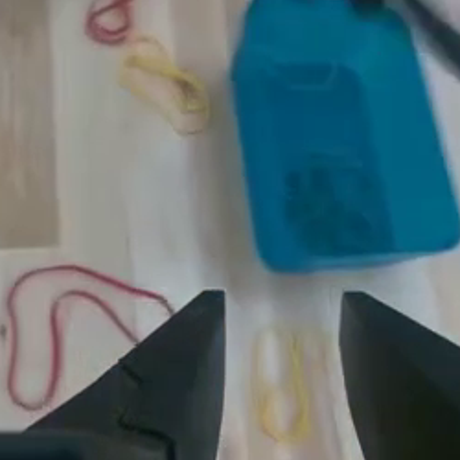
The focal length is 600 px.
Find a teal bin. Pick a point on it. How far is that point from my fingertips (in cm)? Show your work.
Where the fingertips would meet: at (288, 313), depth ≈ 10.9 cm
Teal bin: at (350, 194), depth ≈ 44.3 cm
Forward = object depth − fingertip depth = 44.3 − 10.9 = 33.4 cm
Right of the fingertips ≈ 7.8 cm
Down from the fingertips ≈ -3.1 cm
Distance = √(forward² + right² + down²) = √(33.4² + 7.8² + (-3.1)²) = 34.4 cm
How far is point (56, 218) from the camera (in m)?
0.377
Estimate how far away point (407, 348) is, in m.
0.081
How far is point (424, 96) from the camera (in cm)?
41.8
